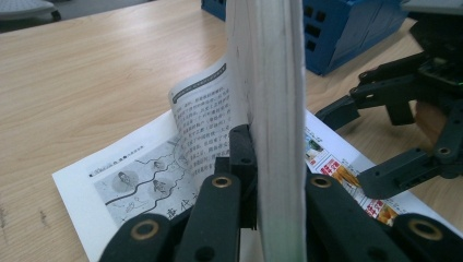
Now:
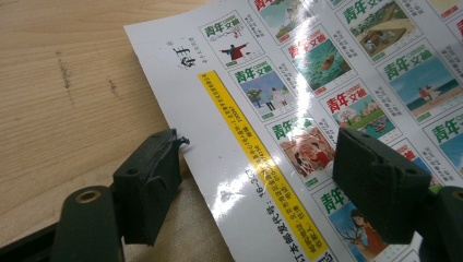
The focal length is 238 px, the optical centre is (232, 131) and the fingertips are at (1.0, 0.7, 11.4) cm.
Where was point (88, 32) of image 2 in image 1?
[26, 169]
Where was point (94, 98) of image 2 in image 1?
[26, 232]
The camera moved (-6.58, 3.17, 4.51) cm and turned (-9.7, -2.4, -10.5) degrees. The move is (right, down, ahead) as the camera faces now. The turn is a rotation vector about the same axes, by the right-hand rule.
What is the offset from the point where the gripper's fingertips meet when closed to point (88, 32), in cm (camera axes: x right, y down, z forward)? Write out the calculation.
In image 1: (26, 169)
Lens distortion: small
Corrected for the turn = (26, 169) rotated by (9.7, 2.4, 10.5) degrees = (43, 92)
Disparity in y = 92 - 32 = 60 px
Pixels from centre = 92 - 131 = -39 px
Depth = (focal length × move down - pixels from centre × move ahead) / disparity = (238 × 3.17 - (-39) × 4.51) / 60 = (754.46 - (-175.89)) / 60 = 930.35 / 60 = 15.5 cm
Right of the camera = (x - centre x) × depth / focal length = (88 - 232) × 15.5 / 238 = -9.4 cm
Down from the camera = (y - centre y) × depth / focal length = (32 - 131) × 15.5 / 238 = -6.4 cm
From the fingertips = (right, down, depth) - fingertips = (-9.4, -6.4, 15.5) - (1.0, 0.7, 11.4) = (-10.4, -7.1, 4.1) cm
Would closing now pinch that exact spot? no
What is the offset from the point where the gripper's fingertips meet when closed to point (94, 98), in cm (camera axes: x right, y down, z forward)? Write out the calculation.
In image 1: (26, 232)
Lens distortion: small
Corrected for the turn = (26, 232) rotated by (9.7, 2.4, 10.5) degrees = (41, 150)
Disparity in x = 41 - 94 = -53 px
Pixels from centre = 41 - 232 = -191 px
Depth = (focal length × move right - pixels from centre × move ahead) / disparity = (238 × (-6.58) - (-191) × 4.51) / (-53) = (-1566.04 - (-861.41)) / (-53) = -704.63 / (-53) = 13.3 cm
Right of the camera = (x - centre x) × depth / focal length = (94 - 232) × 13.3 / 238 = -7.7 cm
Down from the camera = (y - centre y) × depth / focal length = (98 - 131) × 13.3 / 238 = -1.8 cm
From the fingertips = (right, down, depth) - fingertips = (-7.7, -1.8, 13.3) - (1.0, 0.7, 11.4) = (-8.7, -2.5, 1.9) cm
Would closing now pinch that exact spot? no
